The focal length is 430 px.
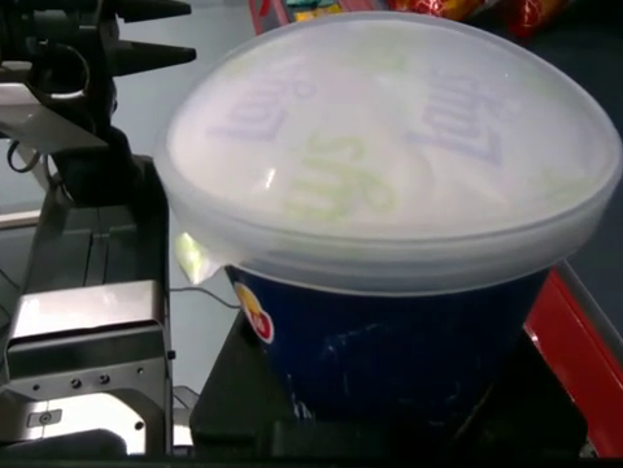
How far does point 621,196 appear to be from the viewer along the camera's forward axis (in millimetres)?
315

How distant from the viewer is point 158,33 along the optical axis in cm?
208.1

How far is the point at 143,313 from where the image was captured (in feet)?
1.401

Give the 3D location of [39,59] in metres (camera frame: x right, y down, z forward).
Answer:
(-0.243, -0.156, 0.385)

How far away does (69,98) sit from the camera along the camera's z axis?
0.405 m

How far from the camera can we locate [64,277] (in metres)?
0.446

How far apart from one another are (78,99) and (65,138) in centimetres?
5.2

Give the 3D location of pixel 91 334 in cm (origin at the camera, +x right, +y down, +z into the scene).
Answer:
(-21.1, 9.7, 41.4)

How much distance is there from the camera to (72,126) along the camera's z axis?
0.429 m

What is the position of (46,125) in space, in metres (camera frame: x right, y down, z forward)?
(-0.259, -0.106, 0.420)

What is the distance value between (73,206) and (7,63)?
0.170 metres

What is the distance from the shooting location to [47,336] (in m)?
0.407

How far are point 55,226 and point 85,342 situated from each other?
0.155 metres

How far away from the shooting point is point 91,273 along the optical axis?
0.452 meters

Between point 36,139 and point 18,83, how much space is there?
56 mm

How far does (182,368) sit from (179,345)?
0.065 m

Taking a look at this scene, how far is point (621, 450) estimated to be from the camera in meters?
0.221

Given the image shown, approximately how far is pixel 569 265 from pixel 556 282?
0.017m
